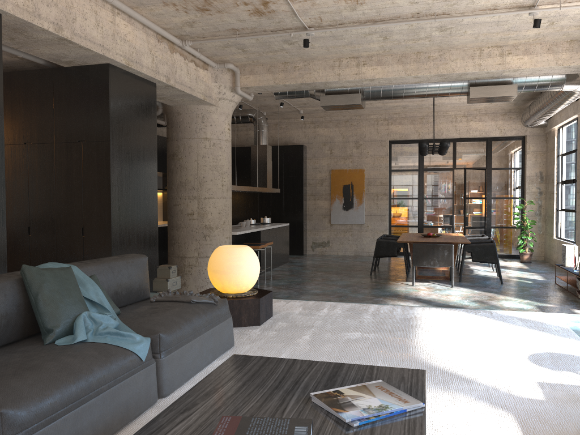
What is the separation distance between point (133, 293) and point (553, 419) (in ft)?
8.31

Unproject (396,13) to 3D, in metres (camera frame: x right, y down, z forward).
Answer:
(1.22, -2.35, 5.77)

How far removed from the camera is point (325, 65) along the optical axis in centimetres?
765

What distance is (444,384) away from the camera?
286cm

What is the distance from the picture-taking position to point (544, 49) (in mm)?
6852

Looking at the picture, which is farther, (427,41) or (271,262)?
(271,262)

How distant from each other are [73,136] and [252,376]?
4.50 meters

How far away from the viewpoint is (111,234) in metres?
5.57

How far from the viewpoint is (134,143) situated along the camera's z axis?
5985 mm

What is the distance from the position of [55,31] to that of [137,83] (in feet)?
5.06

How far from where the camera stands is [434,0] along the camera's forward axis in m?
5.40

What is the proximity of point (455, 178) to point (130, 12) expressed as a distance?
52.4 feet

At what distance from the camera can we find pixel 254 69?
7.94m

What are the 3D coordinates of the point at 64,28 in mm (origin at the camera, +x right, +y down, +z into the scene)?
(-2078, -1739, 4624)

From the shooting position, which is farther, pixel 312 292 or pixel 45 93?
pixel 312 292

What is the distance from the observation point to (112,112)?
5561 millimetres

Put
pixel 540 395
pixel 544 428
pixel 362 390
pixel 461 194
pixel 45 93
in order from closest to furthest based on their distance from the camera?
pixel 362 390, pixel 544 428, pixel 540 395, pixel 45 93, pixel 461 194

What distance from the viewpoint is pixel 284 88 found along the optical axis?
813cm

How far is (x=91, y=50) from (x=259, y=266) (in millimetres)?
2791

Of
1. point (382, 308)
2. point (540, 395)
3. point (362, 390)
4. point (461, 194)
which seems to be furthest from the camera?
point (461, 194)

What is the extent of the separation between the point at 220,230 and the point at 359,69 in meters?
3.34

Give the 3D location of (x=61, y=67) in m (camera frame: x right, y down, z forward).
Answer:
(-2.58, -1.69, 5.66)

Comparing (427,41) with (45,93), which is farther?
(427,41)
